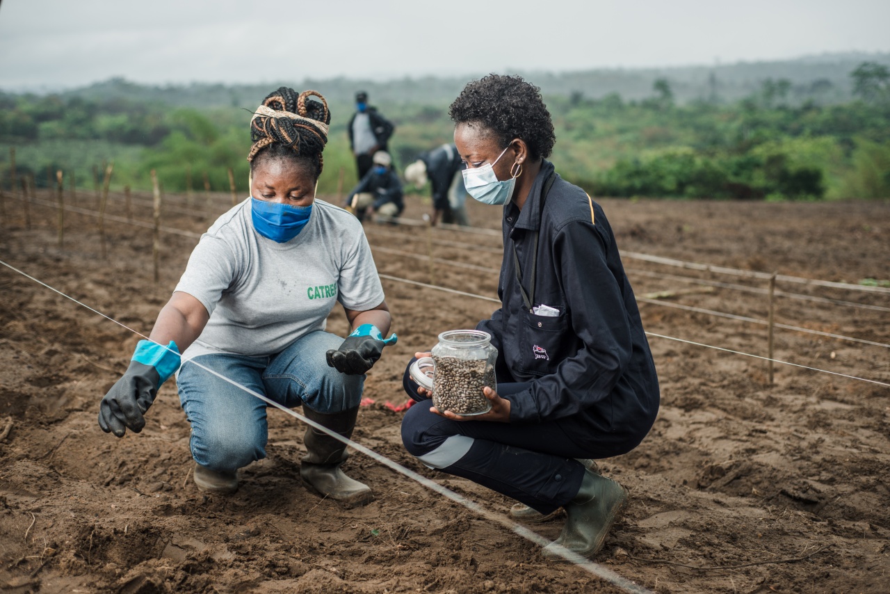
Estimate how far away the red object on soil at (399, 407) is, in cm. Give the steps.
Endpoints: (383, 405), (416, 402)
Physical size ≈ 17.2 cm
Size in the image = √((416 − 383)² + (405 − 402)²) = 33 px
Focal length ≈ 700 px
Depth = focal length × physical size ÷ size in the image = 700 × 17.2 ÷ 33 = 364.8 cm
